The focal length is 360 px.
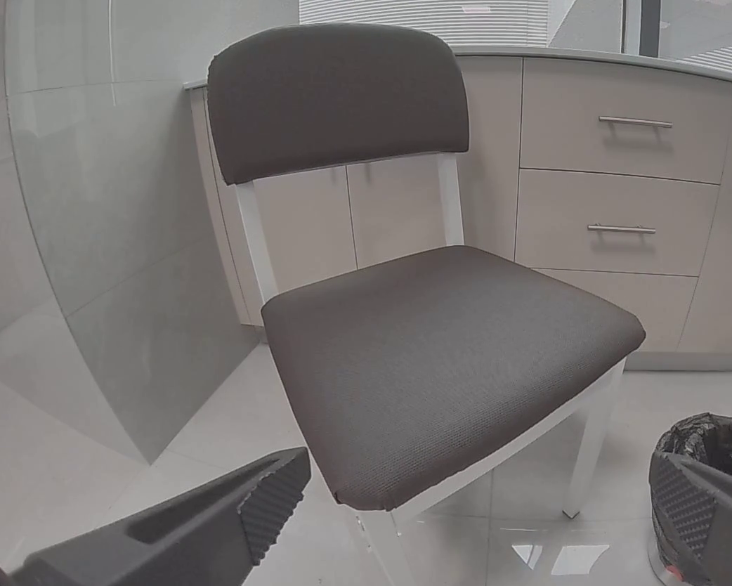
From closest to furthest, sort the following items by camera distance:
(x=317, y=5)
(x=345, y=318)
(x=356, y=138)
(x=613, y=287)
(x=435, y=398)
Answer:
(x=435, y=398) → (x=345, y=318) → (x=356, y=138) → (x=613, y=287) → (x=317, y=5)

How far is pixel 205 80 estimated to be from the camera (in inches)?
31.56

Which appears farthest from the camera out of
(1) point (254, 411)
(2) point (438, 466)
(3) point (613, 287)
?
(1) point (254, 411)

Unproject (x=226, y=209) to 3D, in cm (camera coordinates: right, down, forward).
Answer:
(-36.9, -21.0, 94.5)

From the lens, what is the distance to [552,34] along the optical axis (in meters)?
0.868

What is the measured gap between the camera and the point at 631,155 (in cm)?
55.6

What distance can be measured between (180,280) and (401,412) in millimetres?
801

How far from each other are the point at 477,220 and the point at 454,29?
2.390 ft

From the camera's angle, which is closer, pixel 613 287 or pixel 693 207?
pixel 693 207

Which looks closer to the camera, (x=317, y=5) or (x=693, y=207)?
(x=693, y=207)

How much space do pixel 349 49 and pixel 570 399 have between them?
1.701 feet

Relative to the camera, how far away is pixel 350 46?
1.499ft

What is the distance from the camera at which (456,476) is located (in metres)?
0.269

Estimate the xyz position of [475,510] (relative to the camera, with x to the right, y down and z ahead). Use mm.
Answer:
(186, 416, 607)

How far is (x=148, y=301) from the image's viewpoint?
2.671ft

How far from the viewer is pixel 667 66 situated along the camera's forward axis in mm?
444

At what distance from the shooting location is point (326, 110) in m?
0.472

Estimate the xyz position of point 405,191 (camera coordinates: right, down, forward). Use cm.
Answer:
(8.0, -21.8, 76.8)

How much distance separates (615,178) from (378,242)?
53.9 cm

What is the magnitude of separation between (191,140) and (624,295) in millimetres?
1119

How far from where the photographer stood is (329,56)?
451mm

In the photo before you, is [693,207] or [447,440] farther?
[693,207]

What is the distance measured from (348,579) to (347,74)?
787 mm
